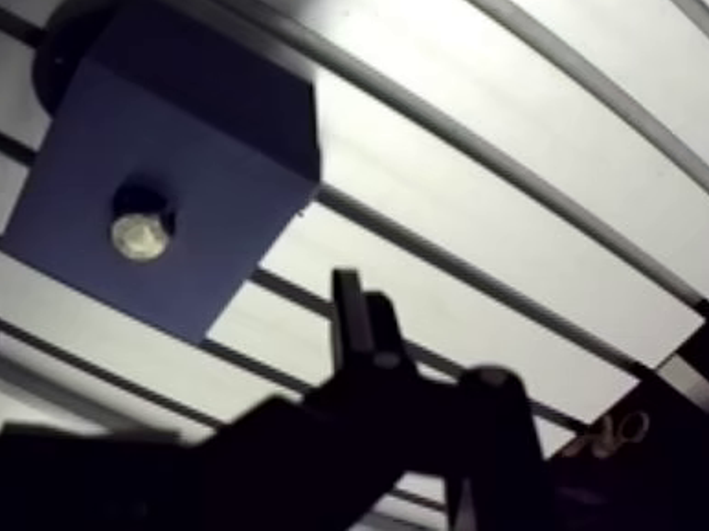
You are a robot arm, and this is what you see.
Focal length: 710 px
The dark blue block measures 2.8 inches across.
